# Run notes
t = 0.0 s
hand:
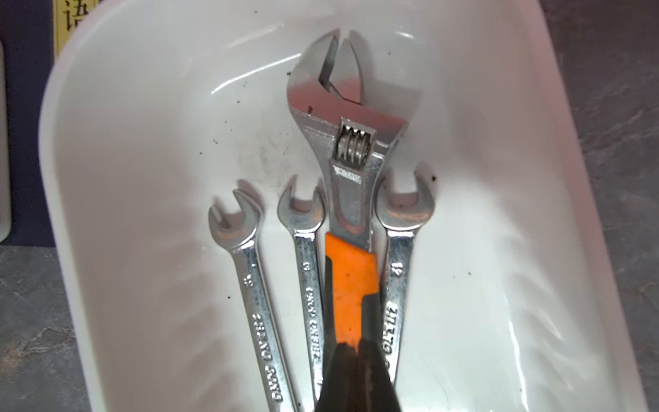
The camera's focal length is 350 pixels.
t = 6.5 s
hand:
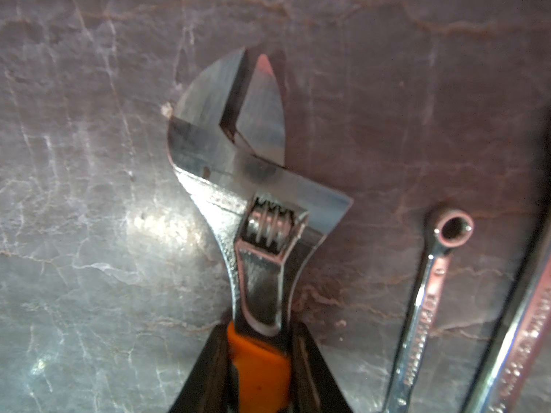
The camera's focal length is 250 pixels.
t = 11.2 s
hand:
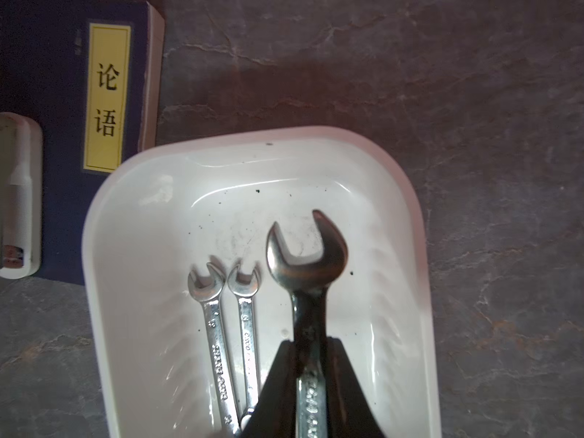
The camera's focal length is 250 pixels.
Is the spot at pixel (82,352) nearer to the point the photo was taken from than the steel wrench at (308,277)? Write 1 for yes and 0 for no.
0
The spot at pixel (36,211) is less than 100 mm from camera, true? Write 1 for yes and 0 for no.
0
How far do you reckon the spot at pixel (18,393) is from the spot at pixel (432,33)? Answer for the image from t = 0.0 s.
That's roughly 291 mm.
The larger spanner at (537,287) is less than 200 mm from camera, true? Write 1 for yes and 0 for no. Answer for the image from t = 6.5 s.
1
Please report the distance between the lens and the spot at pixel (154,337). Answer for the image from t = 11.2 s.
Roughly 163 mm from the viewpoint.
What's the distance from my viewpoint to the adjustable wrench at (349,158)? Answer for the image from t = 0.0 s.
I'd estimate 157 mm.
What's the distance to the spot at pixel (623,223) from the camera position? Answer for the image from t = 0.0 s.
Depth: 148 mm.
